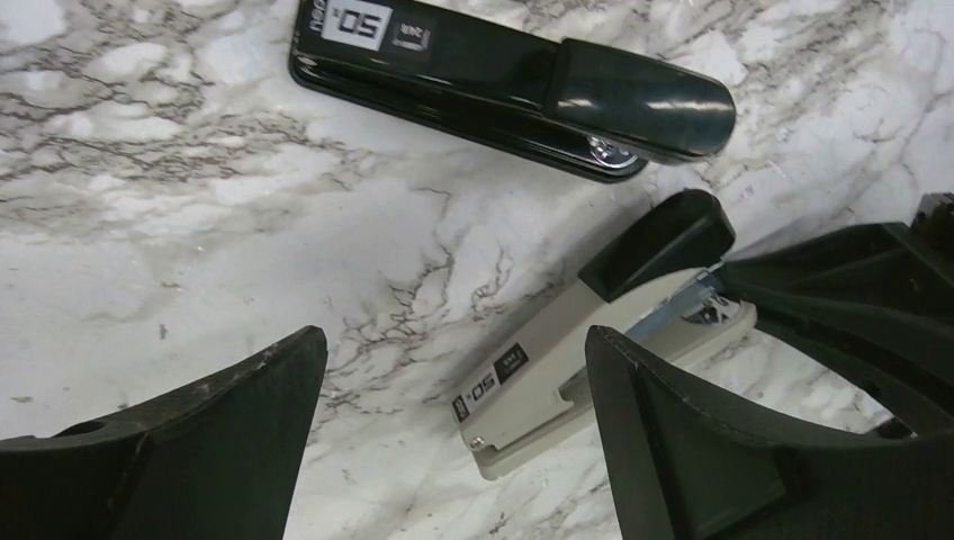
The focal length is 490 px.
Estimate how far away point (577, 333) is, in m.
0.200
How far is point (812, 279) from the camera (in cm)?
21.7
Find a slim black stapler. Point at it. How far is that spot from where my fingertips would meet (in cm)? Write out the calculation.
Where the fingertips would meet: pixel (457, 337), depth ≈ 14.9 cm
Slim black stapler: pixel (574, 104), depth ≈ 15.1 cm
Forward = object depth − fingertip depth = 15.1 − 14.9 = 0.2 cm
Right of the fingertips ≈ 3.6 cm
Down from the fingertips ≈ -7.2 cm
Straight-line distance = √(forward² + right² + down²) = √(0.2² + 3.6² + (-7.2)²) = 8.1 cm
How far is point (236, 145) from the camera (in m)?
0.183
